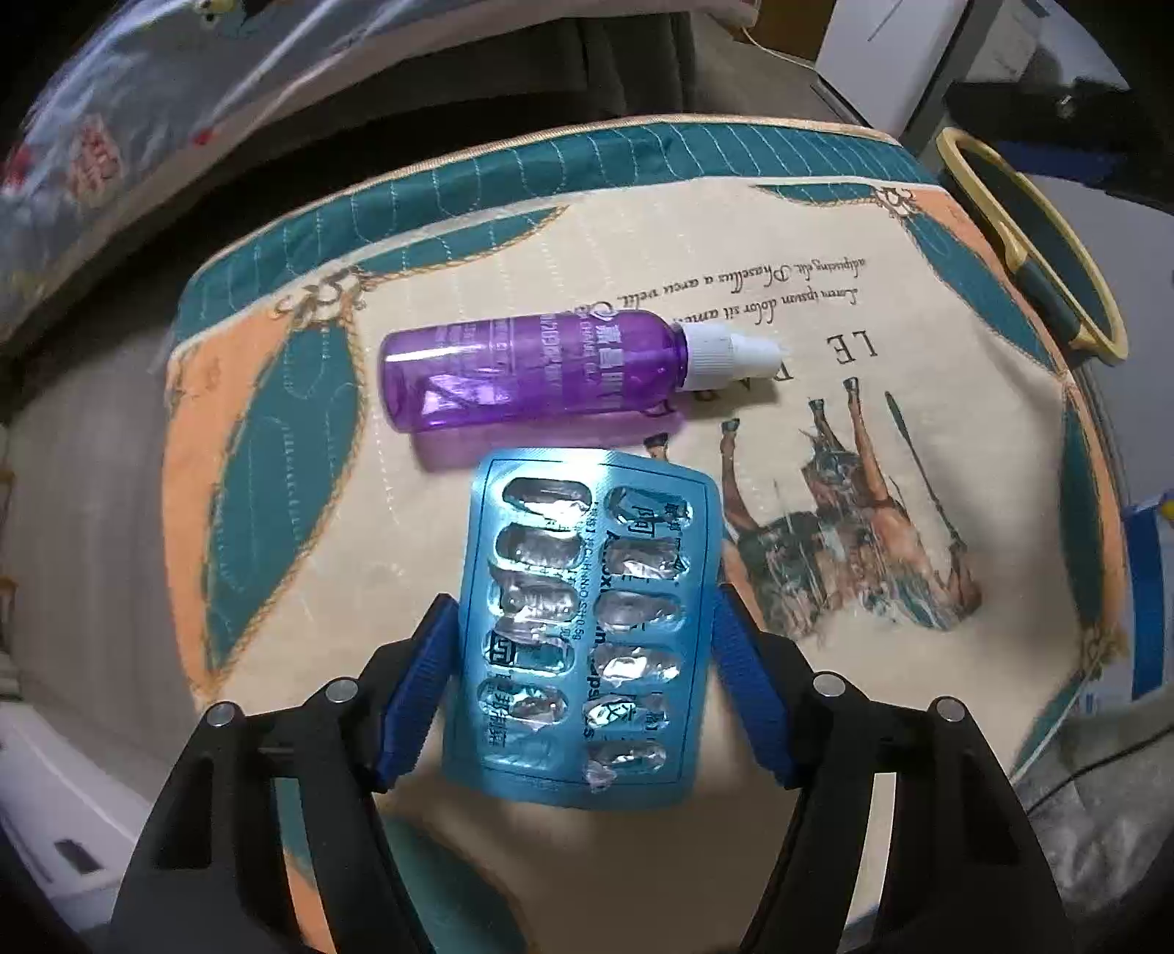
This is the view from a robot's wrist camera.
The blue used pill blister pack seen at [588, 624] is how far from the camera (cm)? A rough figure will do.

About 11 cm.

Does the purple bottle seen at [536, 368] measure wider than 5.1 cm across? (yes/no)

No.

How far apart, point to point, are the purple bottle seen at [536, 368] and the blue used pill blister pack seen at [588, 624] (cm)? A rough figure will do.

About 7 cm.

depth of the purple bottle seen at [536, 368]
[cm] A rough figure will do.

About 12 cm.

